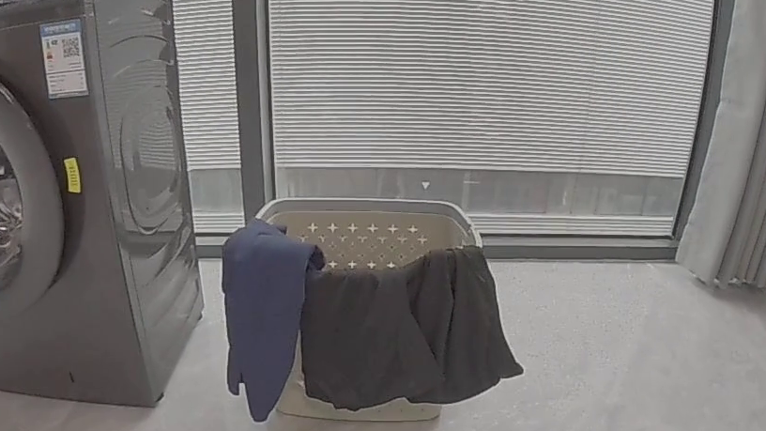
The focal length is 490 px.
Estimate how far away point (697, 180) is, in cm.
138.3
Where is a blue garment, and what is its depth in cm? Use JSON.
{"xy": [264, 262], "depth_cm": 71.6}
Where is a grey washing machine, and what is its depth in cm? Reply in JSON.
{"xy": [7, 87], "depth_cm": 64.6}
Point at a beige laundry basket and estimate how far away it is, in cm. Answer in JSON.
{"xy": [357, 232], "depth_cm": 97.4}
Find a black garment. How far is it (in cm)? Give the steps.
Location: (414, 332)
Endpoints: (301, 349), (499, 318)
Size in pixels = sqrt((499 - 301)**2 + (349 - 318)**2) = 200 px
Real size ~ 31.2 cm
Depth = focal length * real size / size in pixels = 490 * 31.2 / 200 = 76.4 cm
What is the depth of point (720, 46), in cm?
120.0
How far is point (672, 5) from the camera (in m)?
1.207
